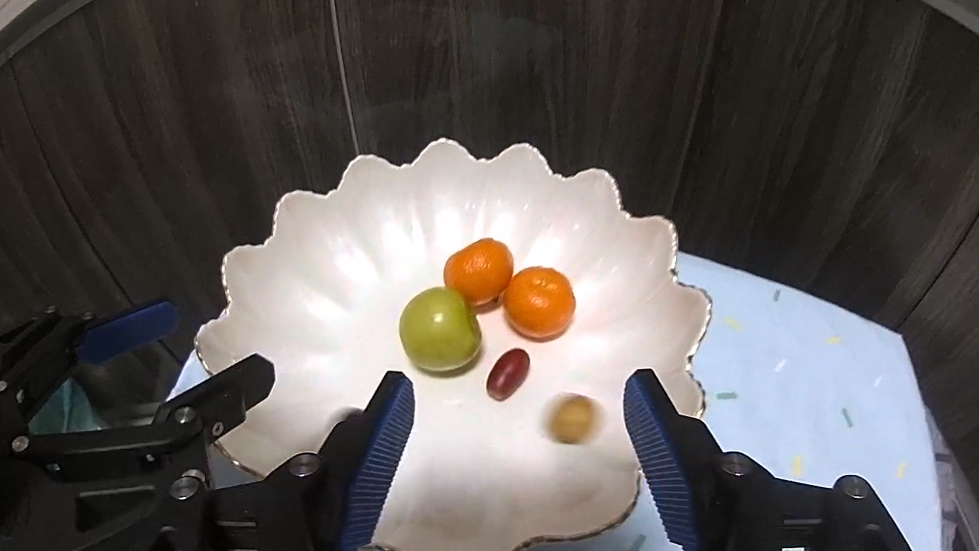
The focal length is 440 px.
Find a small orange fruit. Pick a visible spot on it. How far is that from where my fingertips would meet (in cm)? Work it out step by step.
Where the fingertips would meet: at (520, 384), depth ≈ 12.9 cm
Small orange fruit: at (537, 298), depth ≈ 25.8 cm
Ahead = object depth - fingertip depth = 25.8 - 12.9 = 12.9 cm
Right of the fingertips ≈ 1.1 cm
Down from the fingertips ≈ -1.6 cm
Straight-line distance = √(ahead² + right² + down²) = √(12.9² + 1.1² + (-1.6)²) = 13.0 cm
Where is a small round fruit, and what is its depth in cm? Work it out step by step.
Location: (438, 326)
Edge pixels: (420, 293), (457, 367)
Apparent size = √((457 - 420)² + (367 - 293)²) = 83 px
Actual size ≈ 4.6 cm
Depth = focal length · actual size / apparent size = 440 · 4.6 / 83 = 24.4 cm
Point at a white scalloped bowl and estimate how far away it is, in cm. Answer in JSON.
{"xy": [482, 487], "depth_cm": 20.5}
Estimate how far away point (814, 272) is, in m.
0.406
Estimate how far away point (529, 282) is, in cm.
26.3
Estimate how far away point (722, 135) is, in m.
0.508
